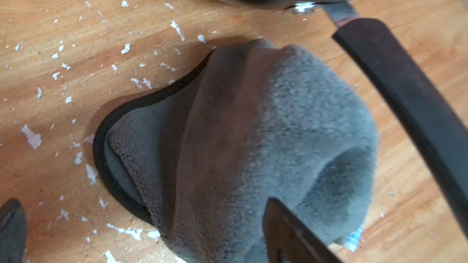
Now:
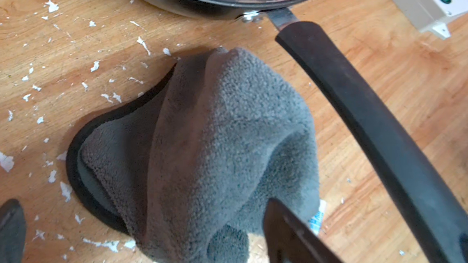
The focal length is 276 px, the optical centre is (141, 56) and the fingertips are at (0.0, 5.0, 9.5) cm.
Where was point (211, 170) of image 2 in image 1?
[255, 179]
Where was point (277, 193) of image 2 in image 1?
[319, 205]
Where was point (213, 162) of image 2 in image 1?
[258, 170]
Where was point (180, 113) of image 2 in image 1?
[215, 108]
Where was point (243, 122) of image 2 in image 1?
[297, 131]
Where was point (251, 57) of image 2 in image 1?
[312, 58]
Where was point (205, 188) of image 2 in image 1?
[247, 197]
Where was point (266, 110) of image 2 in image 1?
[326, 120]
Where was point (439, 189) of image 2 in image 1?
out of view
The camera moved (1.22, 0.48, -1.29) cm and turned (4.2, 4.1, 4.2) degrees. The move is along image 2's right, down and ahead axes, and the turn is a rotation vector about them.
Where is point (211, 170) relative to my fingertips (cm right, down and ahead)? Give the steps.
Same point in image 1: (255, 179)
Lens distortion: small
Corrected for the turn = (255, 179) rotated by (-4.2, -4.1, -4.2) degrees = (245, 192)
Shift in x = 245 − 211 = 34 px
Pixels from centre = 245 − 141 = 104 px
Depth = (focal length × move right − pixels from centre × move ahead) / shift = (276 × 1.22 − 104 × (-1.29)) / 34 = (336.72 − (-134.16)) / 34 = 470.88 / 34 = 13.8 cm
Right of the camera ≈ 3.5 cm
Down from the camera ≈ 5.4 cm
Offset = (right, down, depth) − fingertips = (3.5, 5.4, 13.8) − (0.0, 5.0, 9.5) = (3.5, 0.4, 4.3) cm
Between the fingers? no
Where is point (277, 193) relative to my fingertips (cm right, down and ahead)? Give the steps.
Same point in image 1: (319, 205)
Lens distortion: small
Corrected for the turn = (319, 205) rotated by (-4.2, -4.1, -4.2) degrees = (310, 212)
Shift in x = 310 − 277 = 33 px
Pixels from centre = 310 − 141 = 169 px
Depth = (focal length × move right − pixels from centre × move ahead) / shift = (276 × 1.22 − 169 × (-1.29)) / 33 = (336.72 − (-218.01)) / 33 = 554.73 / 33 = 16.8 cm
Right of the camera ≈ 8.3 cm
Down from the camera ≈ 7.8 cm
Offset = (right, down, depth) − fingertips = (8.3, 7.8, 16.8) − (0.0, 5.0, 9.5) = (8.3, 2.8, 7.3) cm
Between the fingers? no
